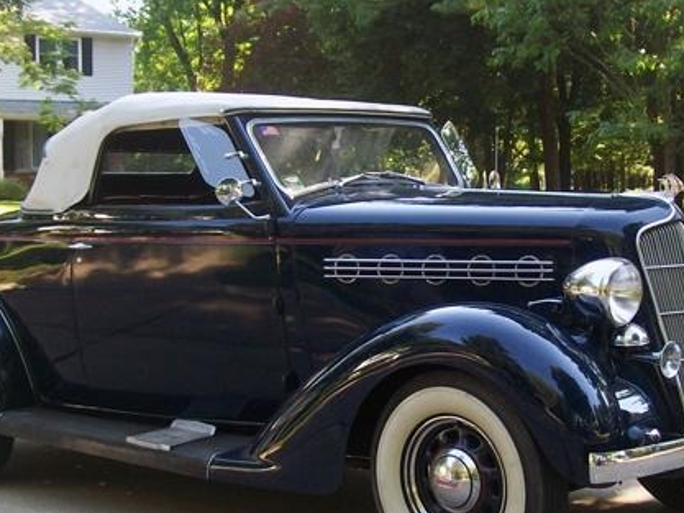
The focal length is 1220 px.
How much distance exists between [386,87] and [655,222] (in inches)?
738

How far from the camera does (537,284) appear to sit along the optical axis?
4757 millimetres

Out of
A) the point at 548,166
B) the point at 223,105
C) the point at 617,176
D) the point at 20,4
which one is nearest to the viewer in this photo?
the point at 223,105

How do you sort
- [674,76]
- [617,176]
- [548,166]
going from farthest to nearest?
[617,176] → [548,166] → [674,76]

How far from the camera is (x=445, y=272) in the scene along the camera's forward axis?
16.1 ft

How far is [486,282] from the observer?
484 cm

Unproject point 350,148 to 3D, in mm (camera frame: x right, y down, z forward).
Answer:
(40, -533, 6042)

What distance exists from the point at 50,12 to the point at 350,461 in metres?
41.8

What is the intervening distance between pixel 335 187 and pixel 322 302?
712mm

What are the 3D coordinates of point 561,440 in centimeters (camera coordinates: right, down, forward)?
(77, 65, 428)

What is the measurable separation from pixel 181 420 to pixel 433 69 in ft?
58.5

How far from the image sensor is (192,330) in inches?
222

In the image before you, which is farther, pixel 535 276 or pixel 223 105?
pixel 223 105

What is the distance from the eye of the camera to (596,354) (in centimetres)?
460

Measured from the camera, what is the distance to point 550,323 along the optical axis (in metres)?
4.62

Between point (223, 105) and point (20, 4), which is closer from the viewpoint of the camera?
point (223, 105)

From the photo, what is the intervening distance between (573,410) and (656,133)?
10623mm

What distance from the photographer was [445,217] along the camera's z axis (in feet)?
16.2

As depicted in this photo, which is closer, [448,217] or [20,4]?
[448,217]

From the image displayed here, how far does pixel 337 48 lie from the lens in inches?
907

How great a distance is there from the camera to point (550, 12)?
13759 mm

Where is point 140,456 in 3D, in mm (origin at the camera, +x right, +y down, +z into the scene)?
(-899, 891, 5417)

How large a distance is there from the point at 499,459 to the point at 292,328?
3.99 ft
